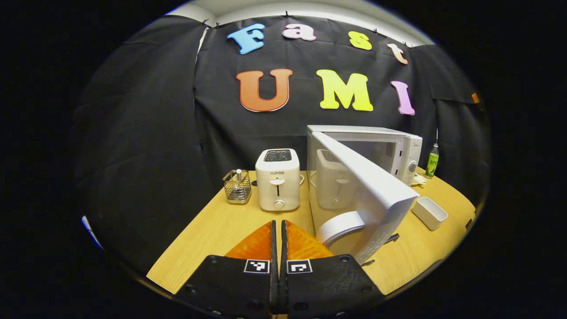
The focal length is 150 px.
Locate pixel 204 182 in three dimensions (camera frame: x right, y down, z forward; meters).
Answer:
(-0.459, 0.147, 0.727)

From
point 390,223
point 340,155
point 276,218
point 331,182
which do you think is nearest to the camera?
point 390,223

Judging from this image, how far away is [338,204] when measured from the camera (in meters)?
0.159

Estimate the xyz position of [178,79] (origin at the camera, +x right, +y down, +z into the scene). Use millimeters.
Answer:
(-529, -461, 458)

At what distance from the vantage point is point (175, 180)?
555 millimetres

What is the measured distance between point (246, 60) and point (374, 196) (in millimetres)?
906

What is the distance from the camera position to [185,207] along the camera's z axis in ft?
1.957

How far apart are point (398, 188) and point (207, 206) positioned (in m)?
0.485

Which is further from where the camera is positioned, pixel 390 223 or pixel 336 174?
pixel 336 174

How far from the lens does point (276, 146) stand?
752 millimetres

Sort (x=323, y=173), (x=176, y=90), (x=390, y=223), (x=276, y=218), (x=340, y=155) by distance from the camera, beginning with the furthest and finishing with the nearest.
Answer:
(x=176, y=90), (x=276, y=218), (x=323, y=173), (x=340, y=155), (x=390, y=223)

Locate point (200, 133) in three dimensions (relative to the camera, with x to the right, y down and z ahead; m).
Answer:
(-0.456, -0.165, 0.682)

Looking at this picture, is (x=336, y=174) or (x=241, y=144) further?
(x=241, y=144)

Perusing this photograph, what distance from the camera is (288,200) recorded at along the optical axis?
381mm

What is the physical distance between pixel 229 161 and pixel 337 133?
62.4 cm

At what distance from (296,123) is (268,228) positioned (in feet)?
2.255

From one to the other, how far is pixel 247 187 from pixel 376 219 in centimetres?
42.8

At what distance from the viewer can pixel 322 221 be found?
0.236 m

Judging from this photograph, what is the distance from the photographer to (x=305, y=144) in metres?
0.755

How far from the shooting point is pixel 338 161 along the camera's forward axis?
0.160 meters

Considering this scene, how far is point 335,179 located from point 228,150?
696mm

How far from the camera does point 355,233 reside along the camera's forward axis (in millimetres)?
100
